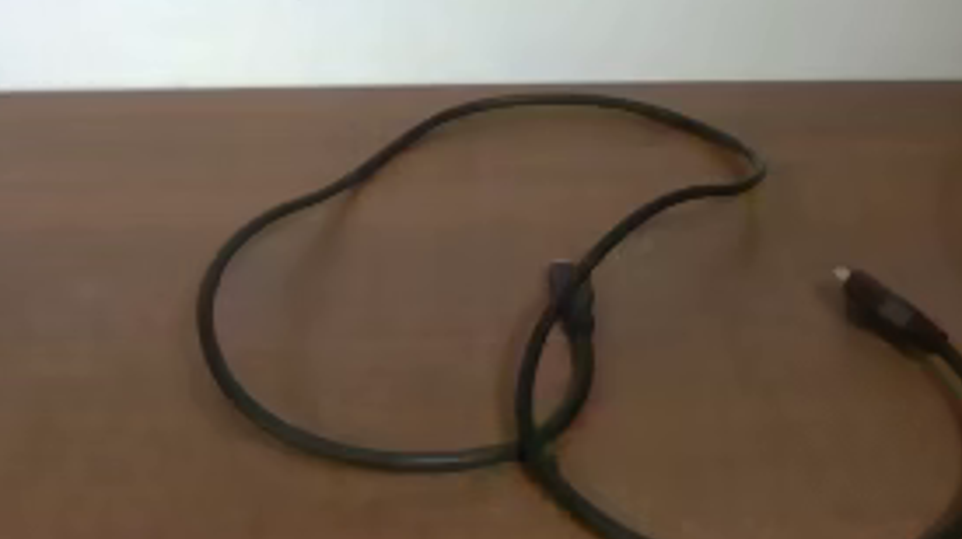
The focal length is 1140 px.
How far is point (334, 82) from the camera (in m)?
0.617
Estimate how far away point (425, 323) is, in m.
0.427
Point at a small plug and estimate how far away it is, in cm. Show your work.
Pixel: (876, 309)
Opposite edges: (842, 284), (929, 348)
Apparent span = √((929 - 842)² + (348 - 284)²) = 108 px
True span ≈ 4.0 cm
Depth = focal length · true span / apparent span = 1140 · 4.0 / 108 = 42.2 cm
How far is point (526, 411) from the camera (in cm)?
37.8
